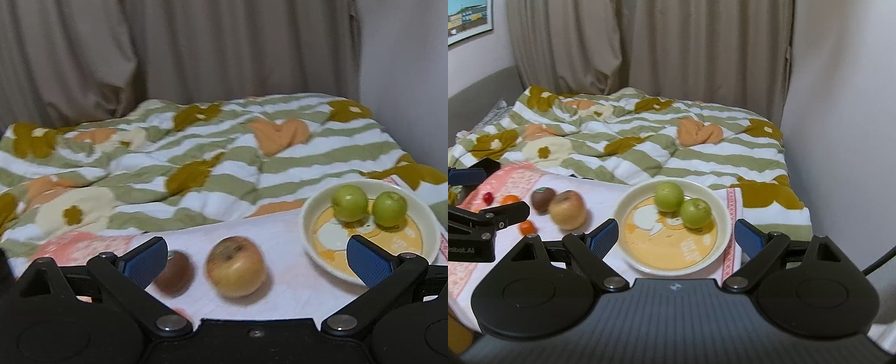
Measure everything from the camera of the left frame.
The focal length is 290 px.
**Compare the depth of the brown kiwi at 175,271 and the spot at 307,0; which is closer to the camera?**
The brown kiwi at 175,271

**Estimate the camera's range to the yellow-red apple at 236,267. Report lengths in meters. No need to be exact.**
Around 0.31 m

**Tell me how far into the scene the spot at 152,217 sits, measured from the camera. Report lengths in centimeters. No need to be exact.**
Around 77 cm

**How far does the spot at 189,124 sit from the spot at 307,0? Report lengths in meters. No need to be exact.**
Around 0.86 m

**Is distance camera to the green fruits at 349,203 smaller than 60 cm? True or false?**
True

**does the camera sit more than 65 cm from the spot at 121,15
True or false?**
True

